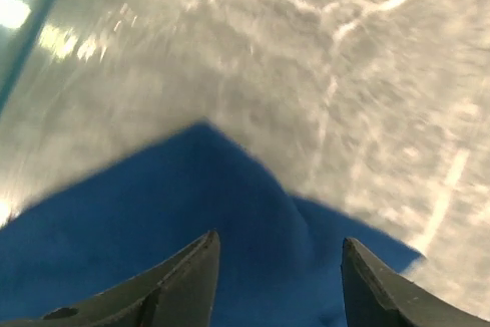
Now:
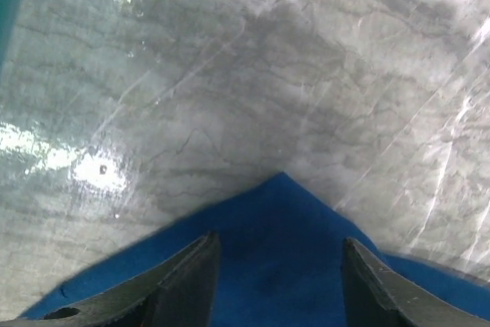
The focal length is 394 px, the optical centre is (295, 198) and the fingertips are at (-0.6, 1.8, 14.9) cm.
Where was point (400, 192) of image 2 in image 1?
[293, 144]
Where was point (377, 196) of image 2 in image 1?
[276, 145]
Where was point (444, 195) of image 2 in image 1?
[325, 149]
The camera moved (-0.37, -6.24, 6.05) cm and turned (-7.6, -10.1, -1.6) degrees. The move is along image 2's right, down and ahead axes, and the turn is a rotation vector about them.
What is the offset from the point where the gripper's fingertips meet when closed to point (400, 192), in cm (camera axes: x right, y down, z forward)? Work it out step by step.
Same point in image 1: (293, 144)
Lens distortion: small
Without the rotation = (293, 144) rotated by (7.6, 10.1, 1.6) degrees = (366, 89)
Shift in y = 89 - 192 = -103 px
Pixels from centre = 89 - 198 = -109 px
Depth = (focal length * move down - pixels from centre * move ahead) / shift = (394 * (-6.24) - (-109) * 6.05) / (-103) = (-2458.56 - (-659.45)) / (-103) = -1799.11 / (-103) = 17.5 cm
Right of the camera = (x - centre x) * depth / focal length = (400 - 295) * 17.5 / 394 = 4.7 cm
Down from the camera = (y - centre y) * depth / focal length = (192 - 198) * 17.5 / 394 = -0.3 cm
Offset = (right, down, depth) - fingertips = (4.7, -0.3, 17.5) - (-0.6, 1.8, 14.9) = (5.3, -2.1, 2.6) cm
If I closed now, would that point be between the fingertips? no
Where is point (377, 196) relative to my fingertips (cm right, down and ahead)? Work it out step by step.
Same point in image 1: (276, 145)
Lens distortion: small
Without the rotation = (276, 145) rotated by (7.6, 10.1, 1.6) degrees = (349, 90)
Shift in y = 90 - 196 = -106 px
Pixels from centre = 90 - 198 = -108 px
Depth = (focal length * move down - pixels from centre * move ahead) / shift = (394 * (-6.24) - (-108) * 6.05) / (-106) = (-2458.56 - (-653.4)) / (-106) = -1805.16 / (-106) = 17.0 cm
Right of the camera = (x - centre x) * depth / focal length = (377 - 295) * 17.0 / 394 = 3.5 cm
Down from the camera = (y - centre y) * depth / focal length = (196 - 198) * 17.0 / 394 = -0.1 cm
Offset = (right, down, depth) - fingertips = (3.5, -0.1, 17.0) - (-0.6, 1.8, 14.9) = (4.1, -1.9, 2.1) cm
If I closed now, would that point be between the fingertips? no
